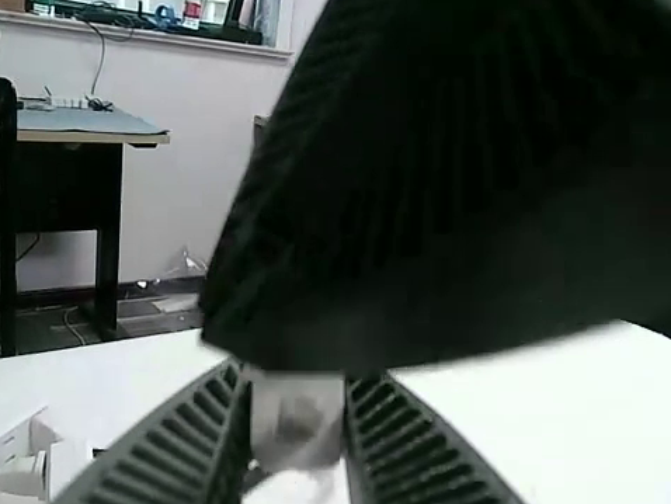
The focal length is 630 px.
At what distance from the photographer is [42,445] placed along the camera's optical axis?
0.344m

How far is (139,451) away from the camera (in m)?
0.093

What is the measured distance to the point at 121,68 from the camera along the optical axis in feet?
6.773

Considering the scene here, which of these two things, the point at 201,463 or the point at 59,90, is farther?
the point at 59,90

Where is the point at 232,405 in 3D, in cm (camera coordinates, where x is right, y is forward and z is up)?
(-1.7, 10.5, -2.5)

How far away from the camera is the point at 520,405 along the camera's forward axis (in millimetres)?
488

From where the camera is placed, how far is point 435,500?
3.51 inches

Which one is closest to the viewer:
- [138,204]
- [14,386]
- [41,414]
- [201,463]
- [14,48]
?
[201,463]

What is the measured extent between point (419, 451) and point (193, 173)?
230.3 centimetres

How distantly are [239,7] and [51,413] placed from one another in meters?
2.310

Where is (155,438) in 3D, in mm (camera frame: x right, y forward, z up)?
(-27, 95, -28)

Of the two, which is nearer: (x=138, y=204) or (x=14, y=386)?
(x=14, y=386)

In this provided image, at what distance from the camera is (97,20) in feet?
6.775

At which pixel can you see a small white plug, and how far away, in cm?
(289, 420), 10.9 cm

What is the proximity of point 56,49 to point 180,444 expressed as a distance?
213.3 centimetres

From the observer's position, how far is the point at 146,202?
2.241 meters

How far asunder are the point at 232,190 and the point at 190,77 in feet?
1.473

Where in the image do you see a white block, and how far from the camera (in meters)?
(2, 448), 0.326 meters

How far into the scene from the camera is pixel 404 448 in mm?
99
